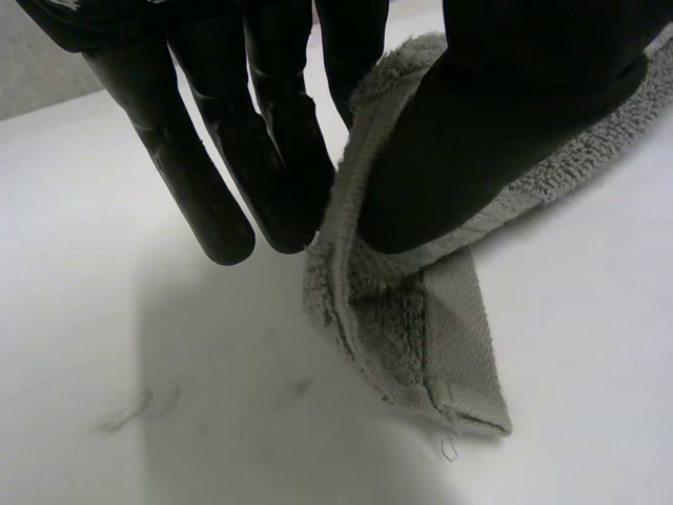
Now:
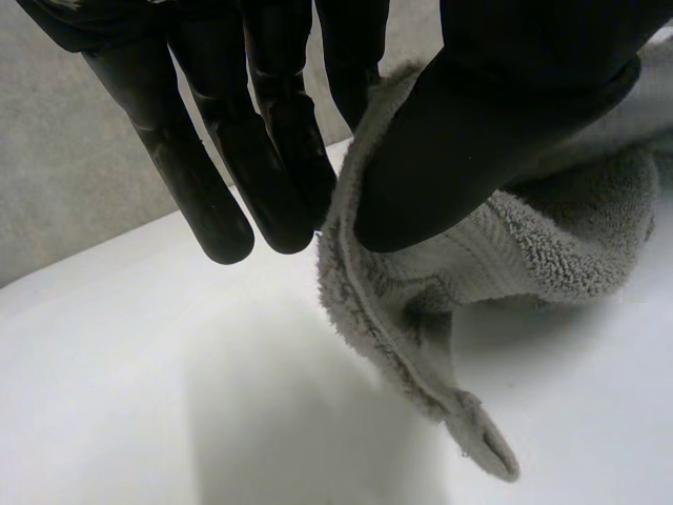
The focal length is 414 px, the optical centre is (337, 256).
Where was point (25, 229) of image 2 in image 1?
out of view
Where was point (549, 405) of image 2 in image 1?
[546, 256]
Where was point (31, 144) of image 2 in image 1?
out of view
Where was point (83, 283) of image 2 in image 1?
[7, 148]
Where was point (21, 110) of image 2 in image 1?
out of view
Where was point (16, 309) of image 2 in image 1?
out of view
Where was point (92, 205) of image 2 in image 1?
[18, 61]
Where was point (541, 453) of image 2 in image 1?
[534, 301]
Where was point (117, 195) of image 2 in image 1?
[51, 52]
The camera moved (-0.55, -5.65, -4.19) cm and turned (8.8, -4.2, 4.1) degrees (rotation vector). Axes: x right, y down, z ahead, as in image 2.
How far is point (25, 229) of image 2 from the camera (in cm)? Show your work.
Match in image 1: out of view, so can't triangulate
Depth by eye: about 58.4 cm
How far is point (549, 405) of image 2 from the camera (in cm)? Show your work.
Match in image 1: (546, 256)
Lens distortion: small
Corrected for the turn = (546, 256) rotated by (-8.8, 4.2, -4.1) degrees = (590, 304)
Shift in y = 304 - 405 = -101 px
Pixels from centre = 304 - 256 = 48 px
Depth = (focal length * move down - pixels from centre * move ahead) / shift = (414 * (-5.65) - 48 * (-4.19)) / (-101) = (-2339.1 - (-201.12)) / (-101) = -2137.98 / (-101) = 21.2 cm
